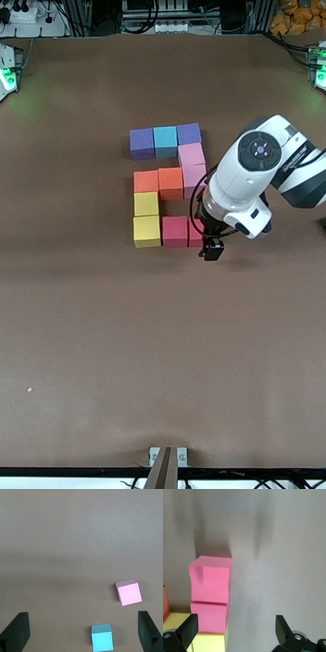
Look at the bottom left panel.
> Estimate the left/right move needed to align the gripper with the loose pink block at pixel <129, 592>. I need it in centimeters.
11.3 centimeters right
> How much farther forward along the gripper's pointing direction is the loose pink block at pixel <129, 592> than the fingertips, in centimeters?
37.9 centimeters
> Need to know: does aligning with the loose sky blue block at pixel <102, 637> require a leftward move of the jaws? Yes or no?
No
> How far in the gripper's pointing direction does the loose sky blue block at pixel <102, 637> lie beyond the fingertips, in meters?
0.365 meters
